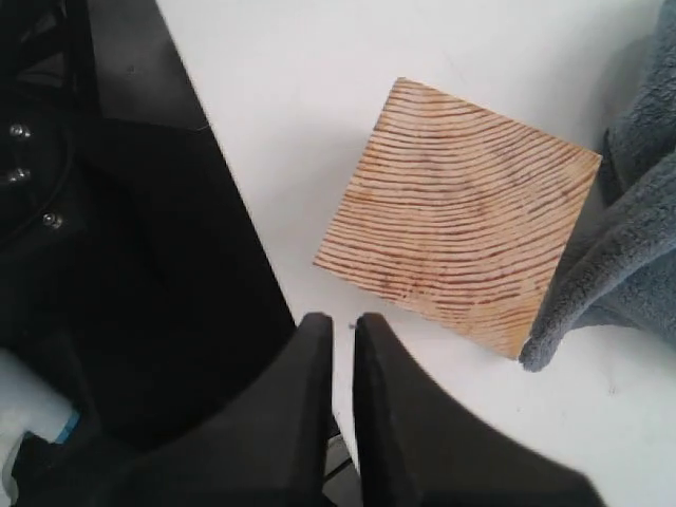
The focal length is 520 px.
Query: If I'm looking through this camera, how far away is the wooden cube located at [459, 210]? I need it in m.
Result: 0.185m
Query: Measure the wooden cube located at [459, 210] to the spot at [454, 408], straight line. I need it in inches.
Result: 4.6in
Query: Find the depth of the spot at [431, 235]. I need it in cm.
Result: 18.5cm
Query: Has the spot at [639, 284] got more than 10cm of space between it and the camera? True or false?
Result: true
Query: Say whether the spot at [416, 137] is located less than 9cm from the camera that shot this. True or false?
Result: false
